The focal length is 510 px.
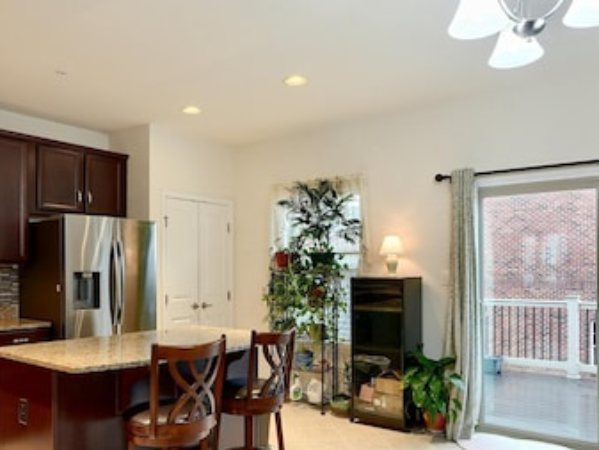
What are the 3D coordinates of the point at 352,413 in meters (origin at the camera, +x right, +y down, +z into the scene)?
(0.46, 1.69, 4.53)

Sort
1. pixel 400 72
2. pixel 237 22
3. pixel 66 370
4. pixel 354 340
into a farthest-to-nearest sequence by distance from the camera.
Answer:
pixel 354 340 → pixel 400 72 → pixel 237 22 → pixel 66 370

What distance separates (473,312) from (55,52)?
11.8 feet

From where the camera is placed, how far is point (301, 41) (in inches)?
130

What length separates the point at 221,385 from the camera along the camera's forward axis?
8.70 ft

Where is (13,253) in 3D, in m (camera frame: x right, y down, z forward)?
(-2.42, 0.24, 4.12)

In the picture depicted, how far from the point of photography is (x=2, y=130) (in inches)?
163

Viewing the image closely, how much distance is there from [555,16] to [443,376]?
8.56 ft

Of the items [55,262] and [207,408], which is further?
[55,262]

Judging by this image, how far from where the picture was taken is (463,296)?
4.24 meters

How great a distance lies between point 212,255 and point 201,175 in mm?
870

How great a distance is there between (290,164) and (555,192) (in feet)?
8.10

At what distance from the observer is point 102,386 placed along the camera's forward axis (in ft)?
8.14

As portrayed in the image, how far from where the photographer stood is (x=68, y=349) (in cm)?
257

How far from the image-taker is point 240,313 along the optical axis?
18.7 ft

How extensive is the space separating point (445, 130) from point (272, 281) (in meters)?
2.17

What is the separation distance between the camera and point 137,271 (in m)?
4.57

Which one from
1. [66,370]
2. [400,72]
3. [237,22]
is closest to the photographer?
[66,370]

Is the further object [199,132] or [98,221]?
[199,132]

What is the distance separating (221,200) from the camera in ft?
18.7

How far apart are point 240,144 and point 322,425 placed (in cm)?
315

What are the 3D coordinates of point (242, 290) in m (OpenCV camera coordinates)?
(-0.66, 0.75, 5.72)

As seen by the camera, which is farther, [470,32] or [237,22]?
[237,22]
